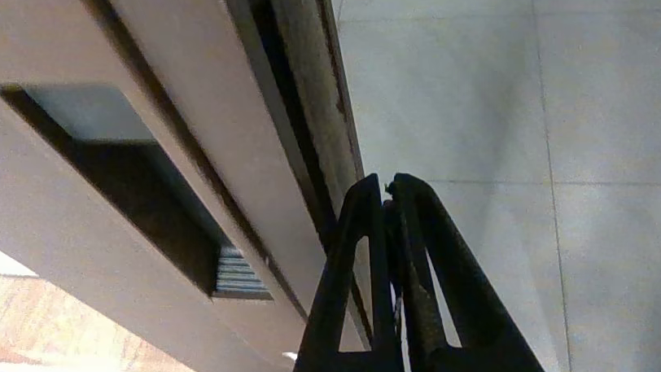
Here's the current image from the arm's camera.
Operator: Where in the image can you see the tiled balcony floor?
Robot: 552,117
Operator: how far is the point at 462,55 from the point at 395,40 in real life
Robot: ~0.7 feet
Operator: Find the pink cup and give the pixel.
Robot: pink cup not visible
Operator: depth from camera for the point at 567,170
Robot: ~4.2 feet
